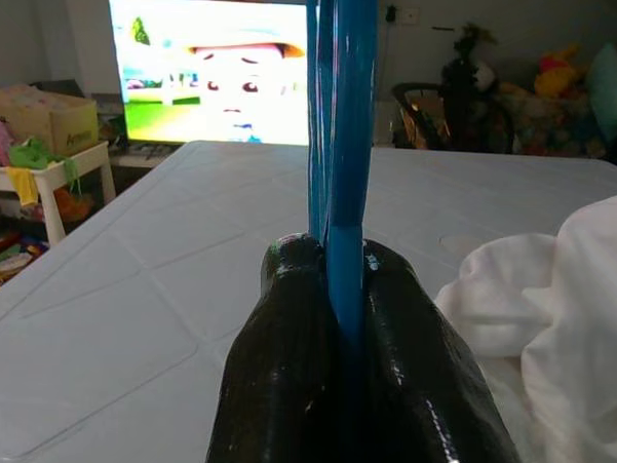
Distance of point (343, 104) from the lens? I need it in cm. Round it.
Its depth is about 7 cm.
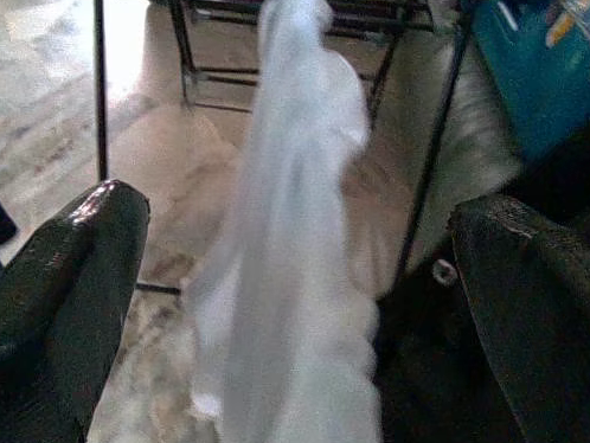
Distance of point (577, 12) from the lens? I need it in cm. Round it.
Its depth is about 55 cm.
